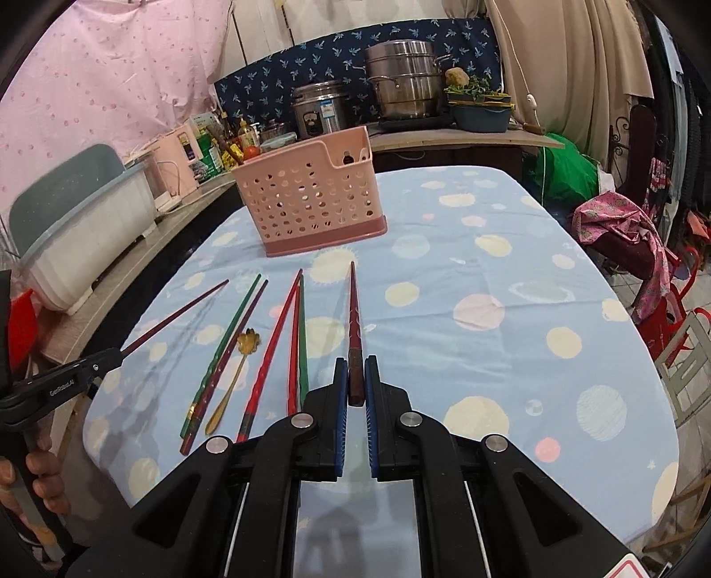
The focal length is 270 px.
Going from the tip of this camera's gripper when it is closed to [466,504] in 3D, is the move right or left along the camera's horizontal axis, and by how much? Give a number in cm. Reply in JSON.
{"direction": "right", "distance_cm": 2.2}

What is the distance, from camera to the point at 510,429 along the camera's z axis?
0.151 m

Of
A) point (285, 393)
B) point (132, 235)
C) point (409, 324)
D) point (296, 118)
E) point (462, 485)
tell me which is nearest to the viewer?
point (462, 485)

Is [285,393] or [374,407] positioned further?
[285,393]

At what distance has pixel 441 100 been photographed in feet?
2.644

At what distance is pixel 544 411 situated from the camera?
0.151 metres

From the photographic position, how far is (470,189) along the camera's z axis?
43.8cm

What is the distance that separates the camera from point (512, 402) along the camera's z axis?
0.165m

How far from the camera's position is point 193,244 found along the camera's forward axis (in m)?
0.731

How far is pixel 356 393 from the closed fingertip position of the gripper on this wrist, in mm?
18

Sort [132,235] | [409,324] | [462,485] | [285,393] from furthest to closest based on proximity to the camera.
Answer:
[132,235], [409,324], [285,393], [462,485]

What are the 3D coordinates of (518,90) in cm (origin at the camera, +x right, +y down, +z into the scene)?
(71.5, -92.5, 79.8)

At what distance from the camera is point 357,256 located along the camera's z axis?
34.0cm

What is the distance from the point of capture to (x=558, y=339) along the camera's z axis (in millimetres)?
188

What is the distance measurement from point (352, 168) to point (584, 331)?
30.9cm

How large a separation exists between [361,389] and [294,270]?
10.43 inches

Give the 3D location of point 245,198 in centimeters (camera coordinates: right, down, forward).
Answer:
(-15.6, -14.0, 34.3)

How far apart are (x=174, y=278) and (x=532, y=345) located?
561mm

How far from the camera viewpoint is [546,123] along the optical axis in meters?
0.884

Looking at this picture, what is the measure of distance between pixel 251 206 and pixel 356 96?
1.136 m

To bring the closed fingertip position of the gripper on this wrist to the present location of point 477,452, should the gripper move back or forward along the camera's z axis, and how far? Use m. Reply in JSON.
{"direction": "back", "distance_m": 0.067}

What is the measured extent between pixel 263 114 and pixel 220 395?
1470 mm

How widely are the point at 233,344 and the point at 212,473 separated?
0.805 feet

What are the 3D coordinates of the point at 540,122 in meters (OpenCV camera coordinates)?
(0.866, -0.836, 0.882)

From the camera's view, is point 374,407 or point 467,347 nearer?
point 374,407

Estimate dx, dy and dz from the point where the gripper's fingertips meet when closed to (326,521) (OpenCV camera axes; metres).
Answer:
(-0.021, 0.106, 0.004)

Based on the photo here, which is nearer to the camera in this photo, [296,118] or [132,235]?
[132,235]
